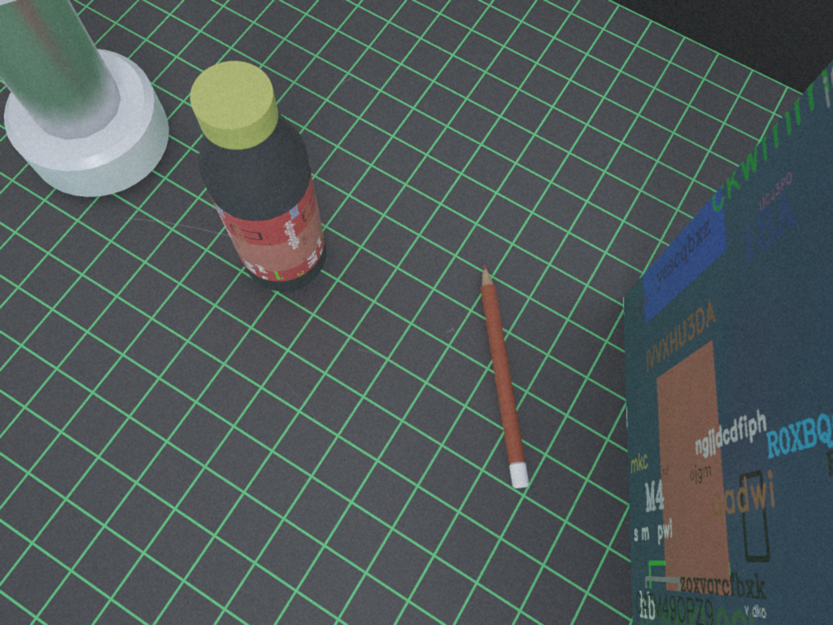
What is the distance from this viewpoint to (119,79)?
377 millimetres

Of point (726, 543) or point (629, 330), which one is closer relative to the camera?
point (726, 543)

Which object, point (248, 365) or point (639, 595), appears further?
point (248, 365)

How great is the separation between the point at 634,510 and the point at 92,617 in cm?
25.9

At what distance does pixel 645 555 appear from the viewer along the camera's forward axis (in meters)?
0.316

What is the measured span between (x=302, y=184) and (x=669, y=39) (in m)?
0.286

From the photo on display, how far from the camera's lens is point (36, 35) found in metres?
0.300

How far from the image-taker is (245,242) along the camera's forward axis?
322mm

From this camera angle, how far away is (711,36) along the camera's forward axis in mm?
724

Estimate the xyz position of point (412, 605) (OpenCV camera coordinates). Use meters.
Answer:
(-0.002, 0.138, 0.325)

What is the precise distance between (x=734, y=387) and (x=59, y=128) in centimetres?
33.7

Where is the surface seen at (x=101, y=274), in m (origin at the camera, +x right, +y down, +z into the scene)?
(-0.171, -0.021, 0.376)

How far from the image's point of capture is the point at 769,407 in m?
0.220

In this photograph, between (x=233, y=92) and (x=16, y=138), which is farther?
(x=16, y=138)

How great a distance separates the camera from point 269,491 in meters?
0.340

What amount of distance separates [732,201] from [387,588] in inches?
8.95

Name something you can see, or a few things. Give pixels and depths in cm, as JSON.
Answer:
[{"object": "bottle", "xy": [258, 177], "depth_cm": 27.6}]

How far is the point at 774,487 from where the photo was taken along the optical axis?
8.40 inches
